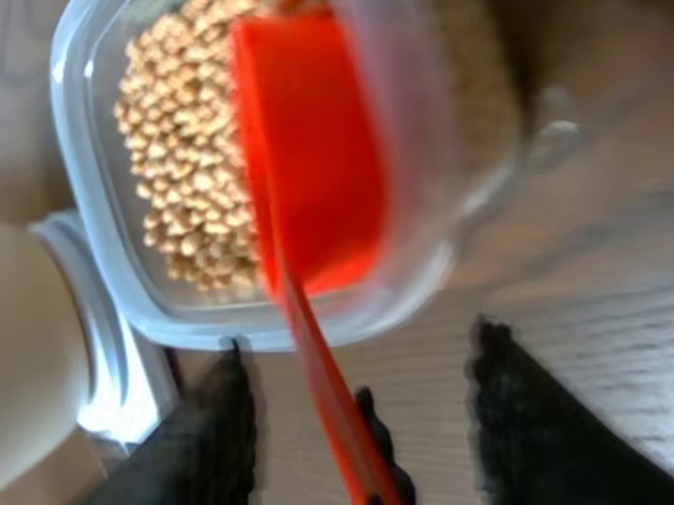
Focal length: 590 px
To aim directly at the scoop at (306, 126), the end effector must shift, in its own camera frame, up.
The estimated depth of the scoop at (306, 126) from the camera is 11.4 cm.
To line the gripper up with the scoop at (306, 126), it needs to move 0.8 cm to the left.
